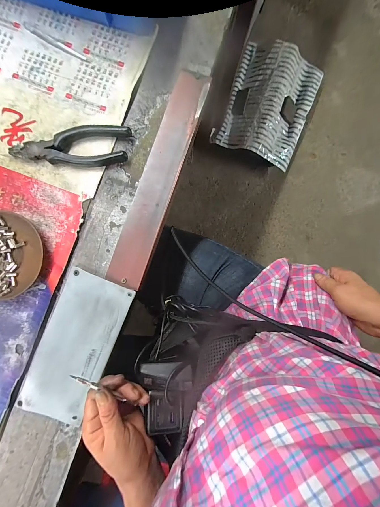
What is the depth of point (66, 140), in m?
0.307
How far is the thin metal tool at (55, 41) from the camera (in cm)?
32.8
